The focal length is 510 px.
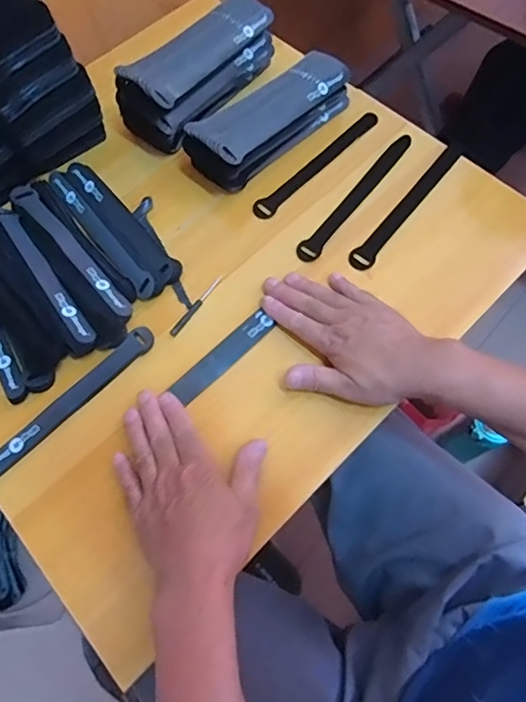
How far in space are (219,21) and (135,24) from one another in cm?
25.2

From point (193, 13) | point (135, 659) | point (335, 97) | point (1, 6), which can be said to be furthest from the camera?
point (193, 13)

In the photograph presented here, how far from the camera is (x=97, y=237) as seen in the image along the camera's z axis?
1.760ft

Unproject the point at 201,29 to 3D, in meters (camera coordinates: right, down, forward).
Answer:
(-0.070, -0.372, 0.566)

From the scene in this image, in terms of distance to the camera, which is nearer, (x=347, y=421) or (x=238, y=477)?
(x=238, y=477)

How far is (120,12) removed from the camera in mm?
723

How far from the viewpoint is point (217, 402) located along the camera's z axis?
0.492m

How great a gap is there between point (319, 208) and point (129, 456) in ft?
1.070

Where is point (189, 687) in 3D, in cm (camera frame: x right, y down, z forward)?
(-4.7, 21.5, 34.3)

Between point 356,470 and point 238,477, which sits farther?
point 356,470

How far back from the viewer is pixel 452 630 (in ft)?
1.522

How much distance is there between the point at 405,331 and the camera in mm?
462

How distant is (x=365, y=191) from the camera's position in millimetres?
565

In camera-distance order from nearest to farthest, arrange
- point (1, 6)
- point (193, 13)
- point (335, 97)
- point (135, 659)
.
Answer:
point (135, 659)
point (1, 6)
point (335, 97)
point (193, 13)

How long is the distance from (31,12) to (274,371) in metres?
0.418

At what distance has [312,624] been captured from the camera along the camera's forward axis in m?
0.510

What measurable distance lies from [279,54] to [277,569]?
78.7 centimetres

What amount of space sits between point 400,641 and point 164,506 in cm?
25.1

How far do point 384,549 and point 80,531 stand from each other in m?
0.292

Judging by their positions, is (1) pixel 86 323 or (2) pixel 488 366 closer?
(2) pixel 488 366

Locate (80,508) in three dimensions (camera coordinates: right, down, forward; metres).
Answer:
(-0.154, 0.132, 0.442)

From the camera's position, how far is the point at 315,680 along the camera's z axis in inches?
18.00

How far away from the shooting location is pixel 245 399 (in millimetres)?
496
